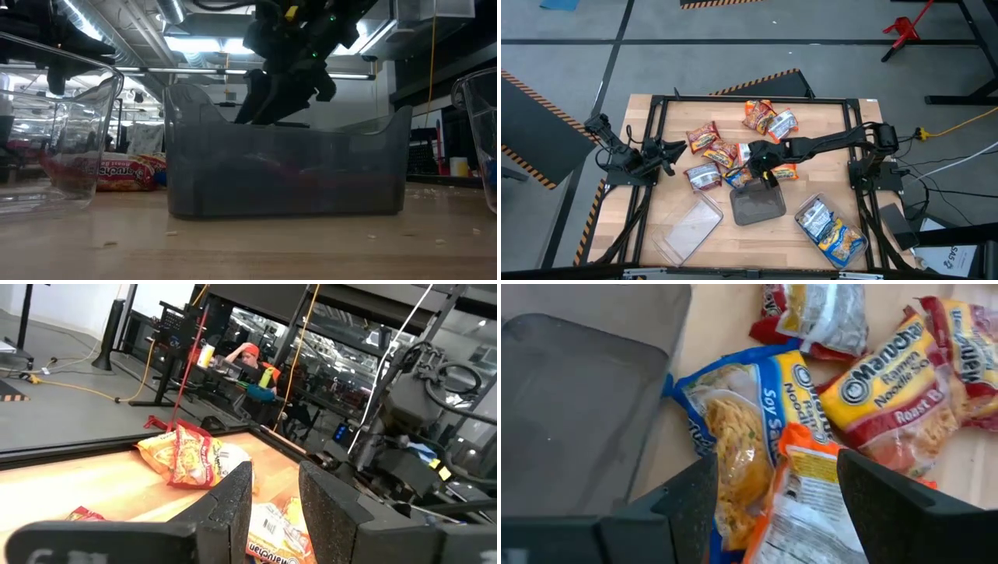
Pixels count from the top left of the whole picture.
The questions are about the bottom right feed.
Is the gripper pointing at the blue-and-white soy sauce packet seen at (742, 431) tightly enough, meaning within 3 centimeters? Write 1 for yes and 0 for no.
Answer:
1
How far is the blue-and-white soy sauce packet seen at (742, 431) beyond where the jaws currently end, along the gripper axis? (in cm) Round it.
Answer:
5
